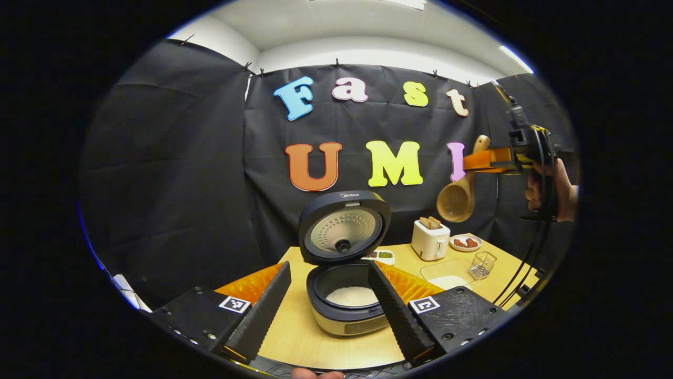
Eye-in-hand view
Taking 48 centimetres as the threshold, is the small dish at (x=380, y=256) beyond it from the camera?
Yep
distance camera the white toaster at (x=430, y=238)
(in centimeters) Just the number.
58
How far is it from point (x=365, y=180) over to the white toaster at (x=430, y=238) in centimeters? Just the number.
48
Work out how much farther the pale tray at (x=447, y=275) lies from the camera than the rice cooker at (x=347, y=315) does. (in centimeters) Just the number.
22
